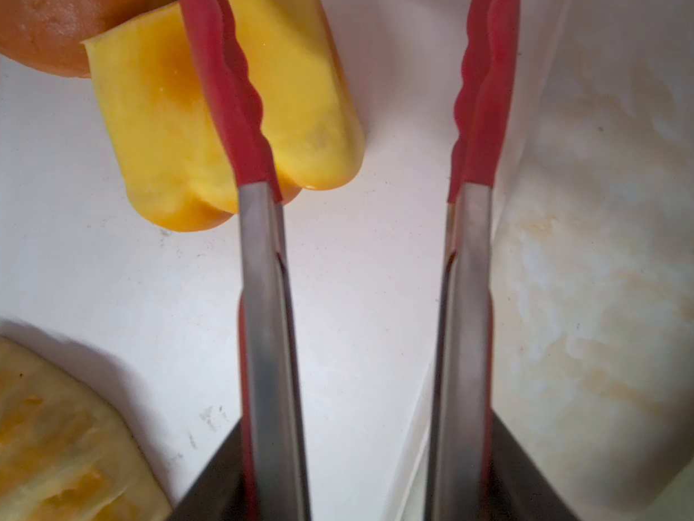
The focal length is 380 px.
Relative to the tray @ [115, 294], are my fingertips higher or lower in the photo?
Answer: lower
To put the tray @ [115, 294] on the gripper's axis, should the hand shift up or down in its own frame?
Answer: down
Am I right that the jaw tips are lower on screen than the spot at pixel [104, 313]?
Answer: yep
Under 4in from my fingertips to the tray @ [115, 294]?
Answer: nope
